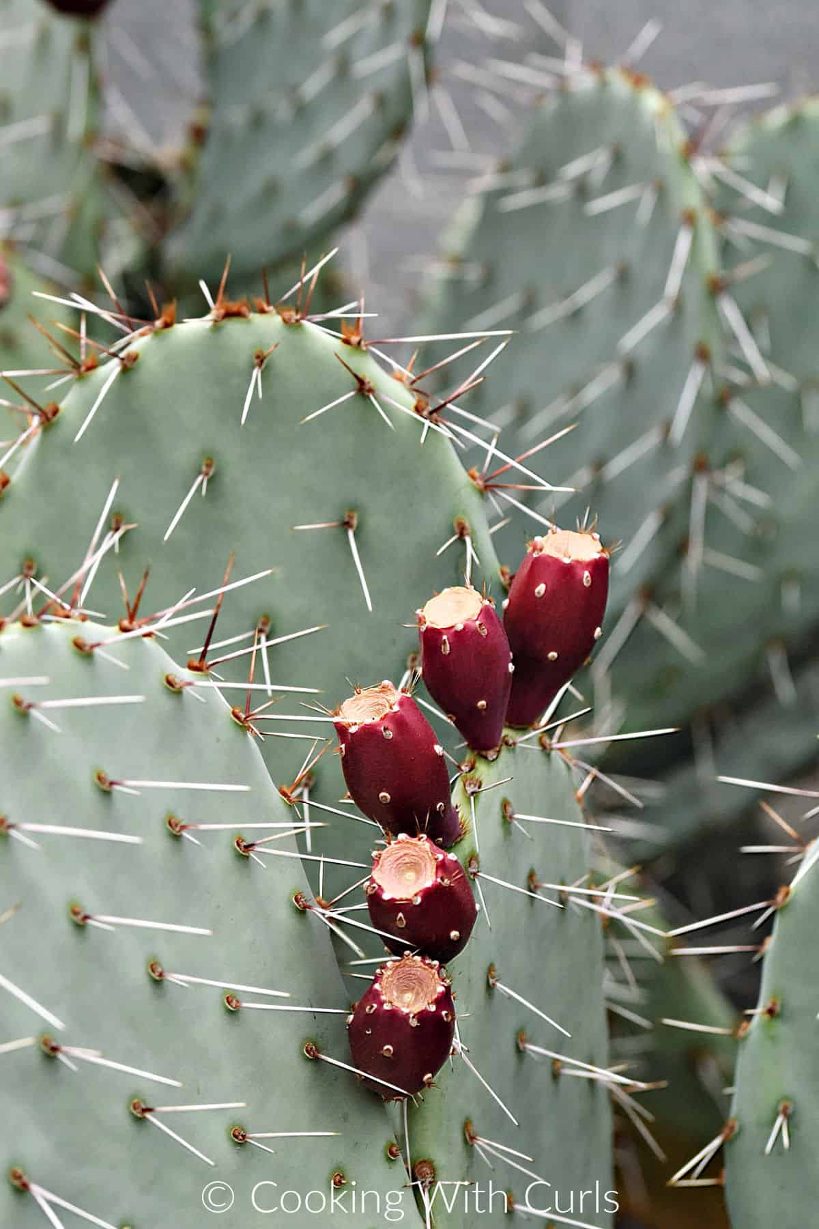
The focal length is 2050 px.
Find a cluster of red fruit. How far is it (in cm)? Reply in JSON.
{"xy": [418, 786], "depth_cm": 62.8}
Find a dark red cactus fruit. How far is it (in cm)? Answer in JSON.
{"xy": [553, 617], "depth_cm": 66.7}
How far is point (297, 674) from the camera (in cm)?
73.3
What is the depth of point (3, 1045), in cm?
57.8
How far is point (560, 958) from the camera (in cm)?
71.0
